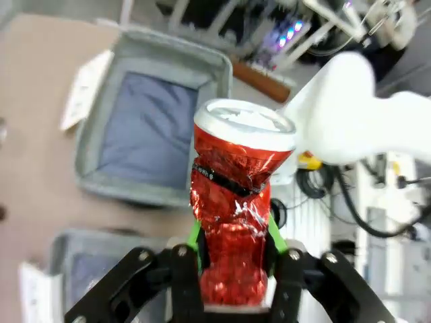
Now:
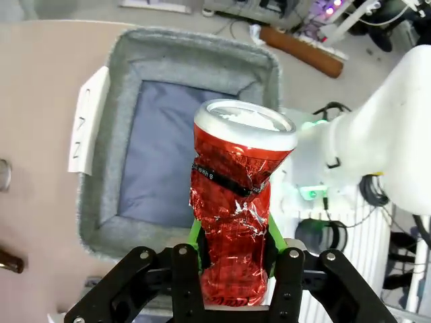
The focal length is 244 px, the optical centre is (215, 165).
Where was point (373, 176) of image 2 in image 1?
[309, 171]
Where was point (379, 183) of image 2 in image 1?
[316, 178]
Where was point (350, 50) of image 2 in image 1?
[298, 77]
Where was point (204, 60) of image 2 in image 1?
[175, 61]
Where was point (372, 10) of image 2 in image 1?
[318, 41]
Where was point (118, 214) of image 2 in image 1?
[99, 169]
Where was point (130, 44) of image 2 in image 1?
[125, 41]
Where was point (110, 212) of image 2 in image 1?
[93, 166]
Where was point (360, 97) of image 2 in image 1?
hidden
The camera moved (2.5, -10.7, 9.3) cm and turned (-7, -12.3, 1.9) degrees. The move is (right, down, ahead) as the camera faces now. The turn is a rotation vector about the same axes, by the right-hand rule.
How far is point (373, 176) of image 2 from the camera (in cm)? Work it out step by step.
In image 1: (309, 171)
Lens distortion: too large to triangulate
Depth: about 57.7 cm
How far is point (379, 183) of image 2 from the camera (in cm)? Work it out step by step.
In image 1: (316, 178)
Lens distortion: too large to triangulate
Depth: about 58.6 cm
